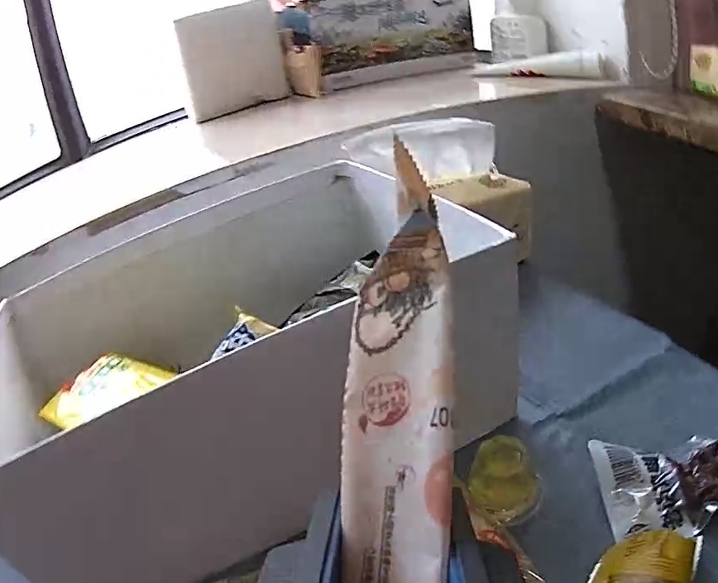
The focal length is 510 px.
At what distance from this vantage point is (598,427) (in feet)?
0.895

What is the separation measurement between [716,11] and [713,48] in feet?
0.386

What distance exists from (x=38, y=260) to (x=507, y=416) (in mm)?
397

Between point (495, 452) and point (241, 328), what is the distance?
0.554ft

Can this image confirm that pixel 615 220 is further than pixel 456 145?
Yes

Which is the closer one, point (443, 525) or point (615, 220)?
point (443, 525)

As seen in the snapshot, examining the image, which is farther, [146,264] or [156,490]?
[146,264]

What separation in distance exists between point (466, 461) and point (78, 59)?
0.956m

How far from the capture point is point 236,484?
21.3cm

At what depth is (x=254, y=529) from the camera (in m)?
0.229

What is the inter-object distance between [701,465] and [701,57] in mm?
627

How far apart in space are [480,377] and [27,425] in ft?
0.922

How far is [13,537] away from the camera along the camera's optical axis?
0.550ft

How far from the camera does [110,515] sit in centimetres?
18.8

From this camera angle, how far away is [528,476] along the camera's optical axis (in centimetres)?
24.1

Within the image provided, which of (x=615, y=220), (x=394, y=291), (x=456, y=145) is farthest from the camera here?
(x=615, y=220)

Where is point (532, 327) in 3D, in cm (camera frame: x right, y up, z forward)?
(13.0, -2.5, 36.8)

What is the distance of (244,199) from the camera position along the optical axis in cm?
37.7

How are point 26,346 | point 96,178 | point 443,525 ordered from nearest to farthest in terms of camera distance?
1. point 443,525
2. point 26,346
3. point 96,178

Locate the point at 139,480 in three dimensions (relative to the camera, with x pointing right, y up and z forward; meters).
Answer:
(-0.094, -0.076, 0.189)

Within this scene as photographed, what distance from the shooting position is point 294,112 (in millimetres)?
639

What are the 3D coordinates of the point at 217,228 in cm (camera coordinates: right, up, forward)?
(-10.7, 4.9, 37.3)

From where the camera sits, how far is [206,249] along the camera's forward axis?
1.226ft
